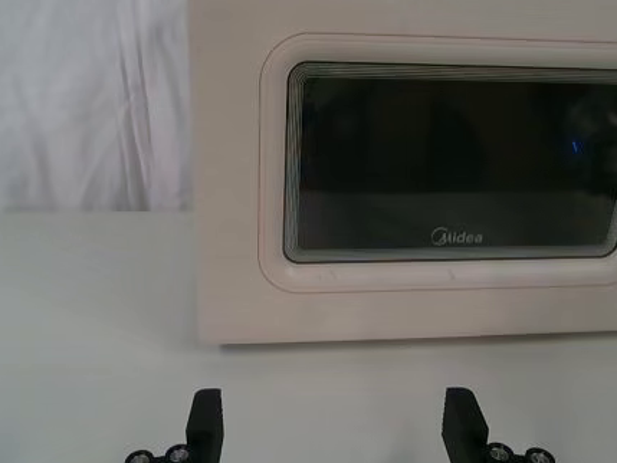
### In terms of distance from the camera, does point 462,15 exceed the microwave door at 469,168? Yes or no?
no

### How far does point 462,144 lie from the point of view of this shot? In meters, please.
0.346 m

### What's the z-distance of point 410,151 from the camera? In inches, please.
13.5 in

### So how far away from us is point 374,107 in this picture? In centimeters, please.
32.7 cm

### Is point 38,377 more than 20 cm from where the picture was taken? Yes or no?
yes

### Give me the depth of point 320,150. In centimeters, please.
33.3 cm

